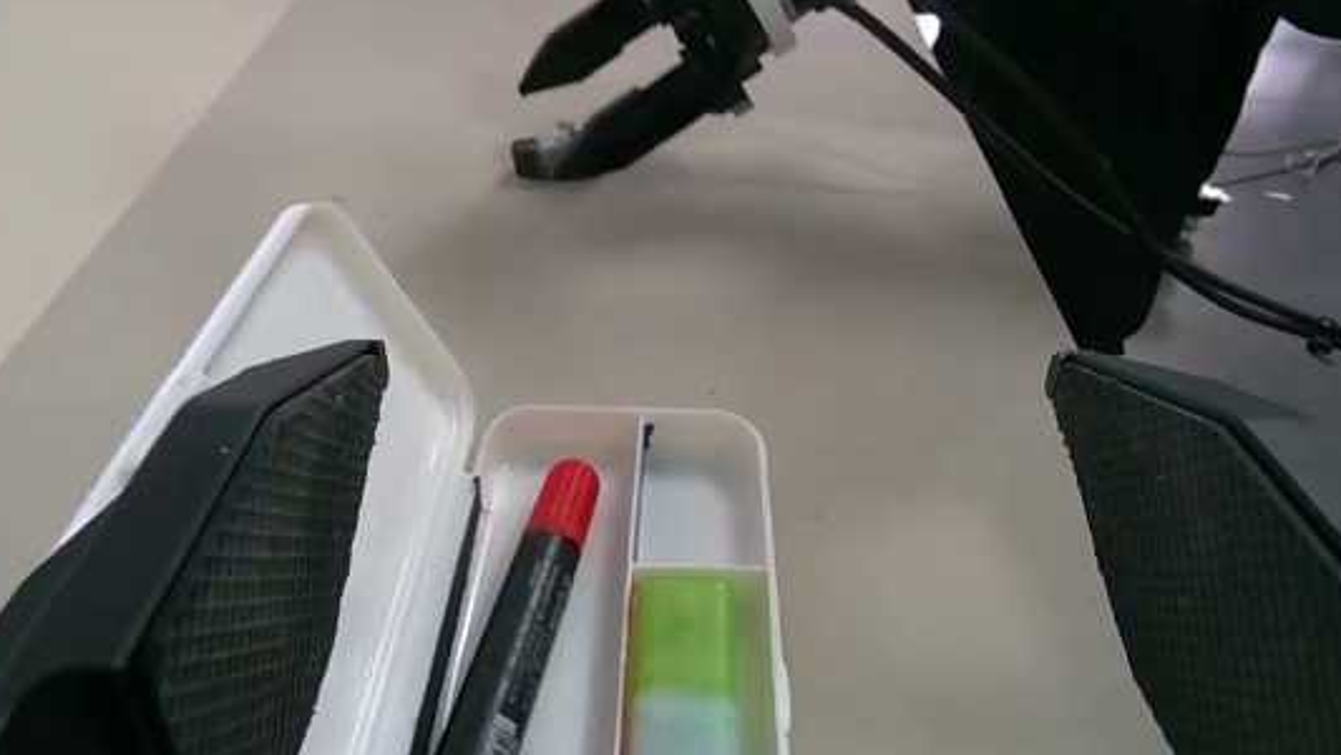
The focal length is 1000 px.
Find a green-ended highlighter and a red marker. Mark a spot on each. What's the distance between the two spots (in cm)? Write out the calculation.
Green-ended highlighter: pixel (680, 743), depth ≈ 22.8 cm
Red marker: pixel (499, 680), depth ≈ 23.2 cm
Gap across the image ≈ 4.4 cm
Depth gap = 23.2 − 22.8 = 0.4 cm
Straight-line distance = √(gap across the image² + depth gap²) = √(4.4² + 0.4²) = 4.4 cm
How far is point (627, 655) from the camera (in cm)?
24.6
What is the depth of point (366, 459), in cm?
9.9
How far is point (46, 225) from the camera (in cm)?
41.9
